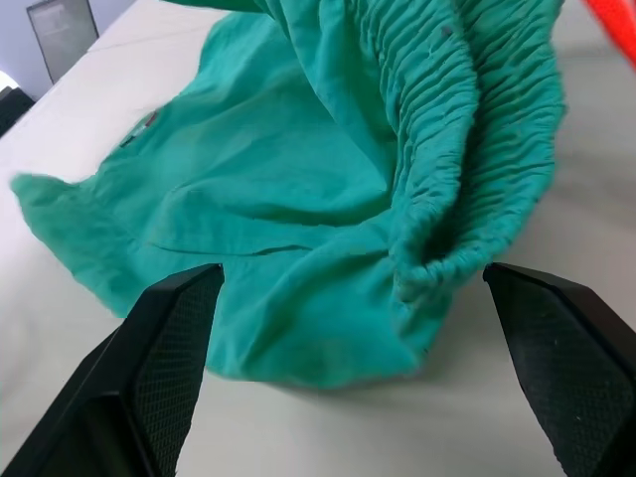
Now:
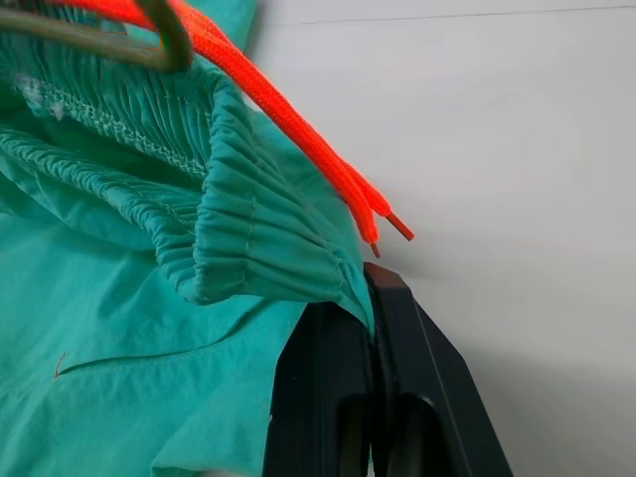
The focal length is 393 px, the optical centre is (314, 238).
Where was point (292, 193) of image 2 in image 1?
moved
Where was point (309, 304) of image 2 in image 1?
on the gripper
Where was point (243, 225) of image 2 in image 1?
moved
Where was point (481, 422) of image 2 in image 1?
on the gripper
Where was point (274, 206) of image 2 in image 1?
moved
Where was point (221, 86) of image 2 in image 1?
moved
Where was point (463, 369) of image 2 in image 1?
on the gripper
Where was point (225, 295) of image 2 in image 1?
on the gripper
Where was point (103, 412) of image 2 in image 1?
out of view
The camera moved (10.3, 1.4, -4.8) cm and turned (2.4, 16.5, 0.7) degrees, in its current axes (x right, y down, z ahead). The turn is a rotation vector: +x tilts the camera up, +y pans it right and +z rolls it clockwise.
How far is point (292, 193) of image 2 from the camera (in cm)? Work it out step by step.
Match in image 1: it moved, so can't triangulate
Depth by eye ≈ 7.0 cm
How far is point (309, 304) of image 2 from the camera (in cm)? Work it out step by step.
Match in image 1: it moves with the camera, so can't triangulate
Depth by eye ≈ 7.0 cm
